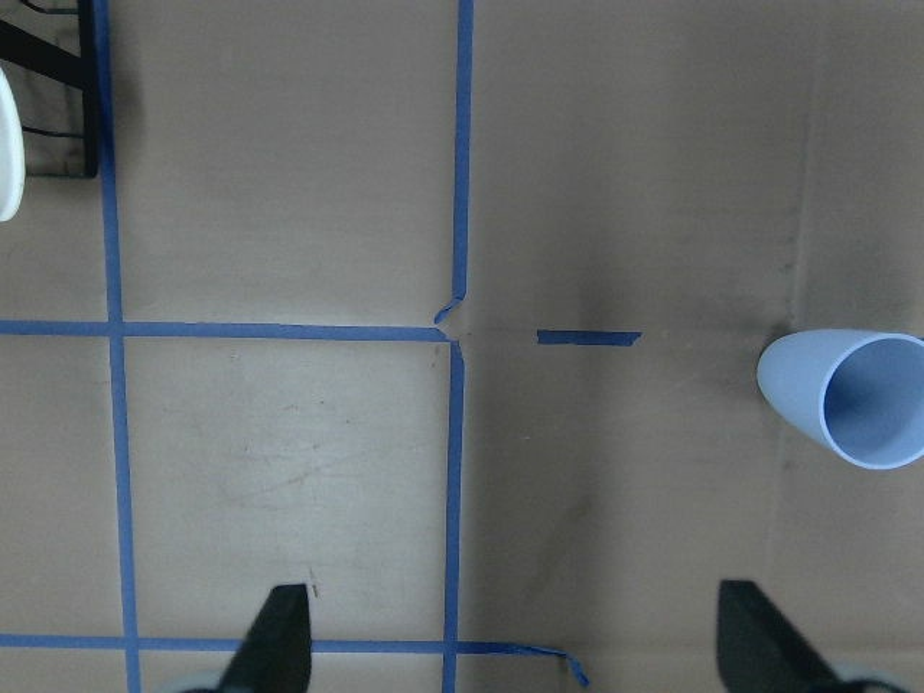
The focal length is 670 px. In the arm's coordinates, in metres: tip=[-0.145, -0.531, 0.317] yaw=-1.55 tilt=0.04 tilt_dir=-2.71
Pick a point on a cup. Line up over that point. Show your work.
Cup: pixel (848, 386)
Where the gripper would land: (476, 366)
Gap right in the image ~ 0.258 m
Gap up in the image ~ -0.014 m
Image right, in the arm's axes = (cos(yaw), sin(yaw)) = (cos(-1.55), sin(-1.55)) = (0.021, -1.000)
Image up, in the arm's axes = (-sin(yaw), cos(yaw)) = (1.000, 0.021)
Move = gap right * image right + gap up * image up = 0.258 * (0.021, -1.000) + (-0.014) * (1.000, 0.021) = (-0.009, -0.258) m
New position = tip + move = (-0.145, -0.531) + (-0.009, -0.258) = (-0.154, -0.789) m
Length of the move = sqrt((-0.009)**2 + (-0.258)**2) = 0.258 m
Lined up to begin with (within 0.02 m)? 0.258 >= 0.02, so no
